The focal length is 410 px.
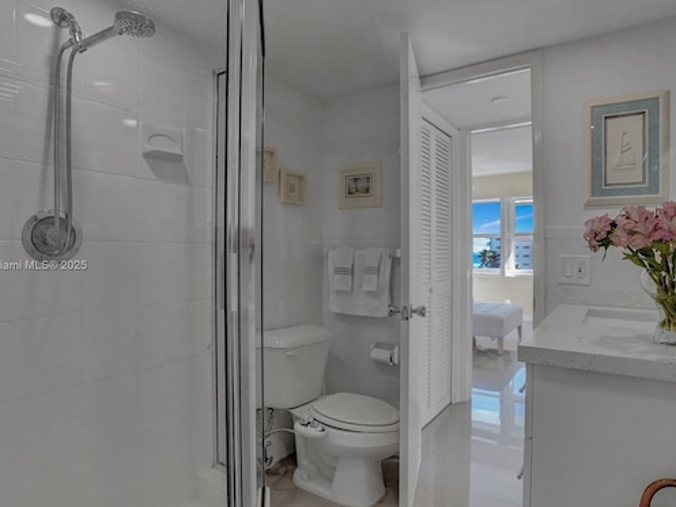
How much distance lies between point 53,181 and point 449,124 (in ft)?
8.76

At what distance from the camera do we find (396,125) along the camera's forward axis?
2.28 m

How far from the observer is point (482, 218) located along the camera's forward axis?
6.58 metres

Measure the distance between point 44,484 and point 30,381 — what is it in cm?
31

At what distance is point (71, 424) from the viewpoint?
126 centimetres

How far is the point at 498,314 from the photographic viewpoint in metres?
4.53

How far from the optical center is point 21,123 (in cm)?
116

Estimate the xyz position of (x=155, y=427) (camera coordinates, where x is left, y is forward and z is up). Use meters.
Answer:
(0.62, 1.39, -0.60)

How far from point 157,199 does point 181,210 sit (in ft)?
0.32

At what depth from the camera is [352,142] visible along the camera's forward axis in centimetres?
240

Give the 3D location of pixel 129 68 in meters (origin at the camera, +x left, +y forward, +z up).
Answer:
(0.64, 1.30, 0.57)

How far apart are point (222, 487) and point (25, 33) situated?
1379 mm

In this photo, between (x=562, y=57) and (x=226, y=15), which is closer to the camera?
(x=226, y=15)

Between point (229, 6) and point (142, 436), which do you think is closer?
point (229, 6)

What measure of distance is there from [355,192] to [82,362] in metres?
1.56

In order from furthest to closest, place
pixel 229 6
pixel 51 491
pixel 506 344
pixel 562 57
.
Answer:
pixel 506 344, pixel 562 57, pixel 51 491, pixel 229 6

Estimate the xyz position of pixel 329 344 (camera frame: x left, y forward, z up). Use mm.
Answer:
(44, 2320, -522)

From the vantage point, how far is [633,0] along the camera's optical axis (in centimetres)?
167

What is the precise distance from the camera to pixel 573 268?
194cm

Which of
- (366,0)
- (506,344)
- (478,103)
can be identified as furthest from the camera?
(506,344)

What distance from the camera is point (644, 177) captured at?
182 cm

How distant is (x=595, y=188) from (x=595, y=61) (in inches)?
23.7

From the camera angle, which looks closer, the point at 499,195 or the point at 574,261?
the point at 574,261
